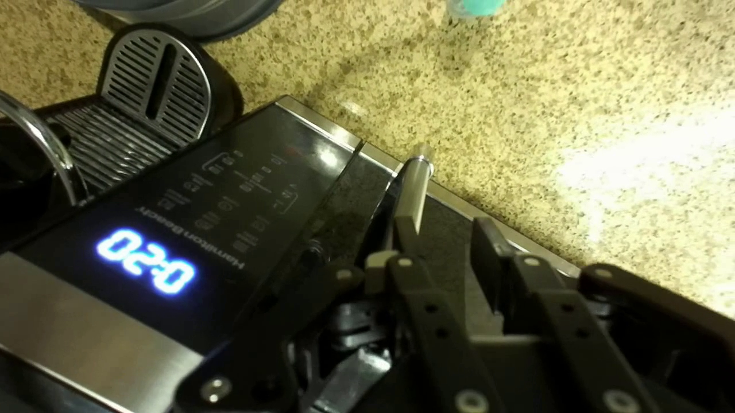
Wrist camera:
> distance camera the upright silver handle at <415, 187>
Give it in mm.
approximately 252 millimetres
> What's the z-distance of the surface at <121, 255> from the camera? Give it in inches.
approximately 6.2 inches
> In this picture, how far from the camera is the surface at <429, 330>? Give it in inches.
approximately 3.5 inches
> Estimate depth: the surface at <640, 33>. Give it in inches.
approximately 11.9 inches
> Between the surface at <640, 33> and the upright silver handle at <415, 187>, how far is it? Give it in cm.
approximately 20.7 centimetres
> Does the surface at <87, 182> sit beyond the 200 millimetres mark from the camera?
yep
